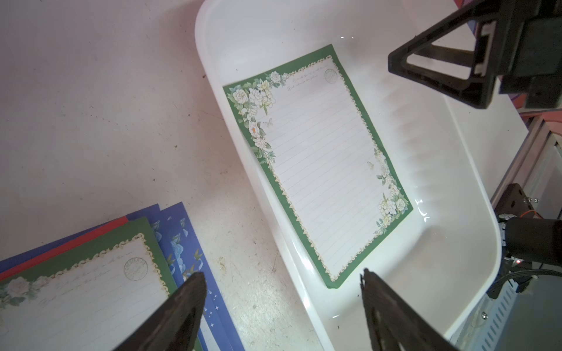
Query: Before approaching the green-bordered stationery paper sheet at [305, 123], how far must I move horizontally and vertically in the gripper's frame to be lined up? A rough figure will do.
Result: right by 3cm; up by 3cm
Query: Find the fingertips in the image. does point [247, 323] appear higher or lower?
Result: lower
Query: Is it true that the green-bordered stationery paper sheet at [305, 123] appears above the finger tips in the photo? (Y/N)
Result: Y
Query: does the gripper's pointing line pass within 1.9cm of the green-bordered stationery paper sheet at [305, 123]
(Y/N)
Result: N
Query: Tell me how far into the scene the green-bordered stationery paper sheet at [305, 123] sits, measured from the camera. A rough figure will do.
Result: 25cm
